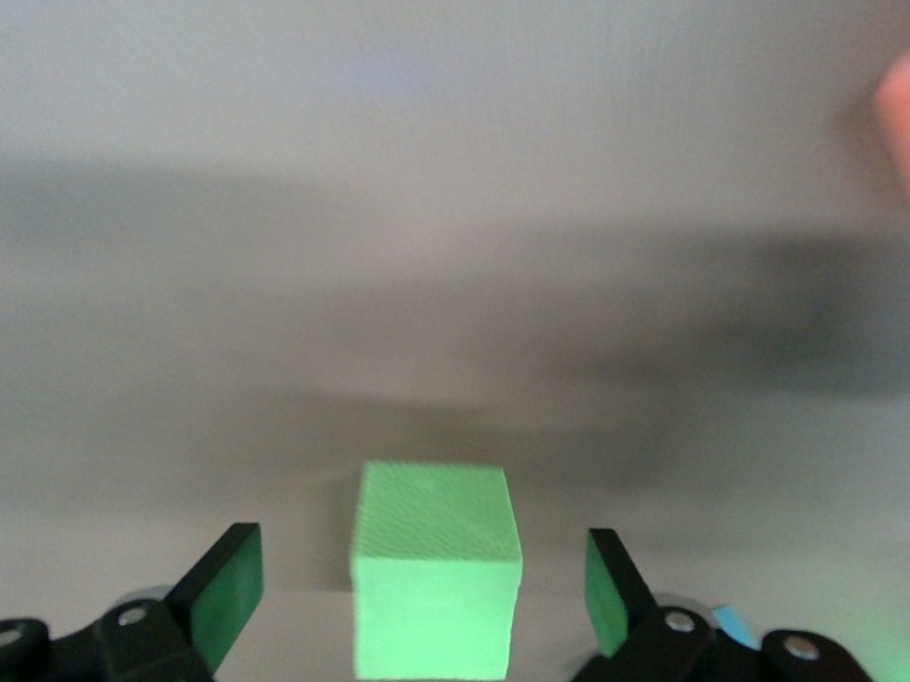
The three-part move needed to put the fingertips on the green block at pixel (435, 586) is 0.3 cm to the right, 1.3 cm down and 0.6 cm forward.
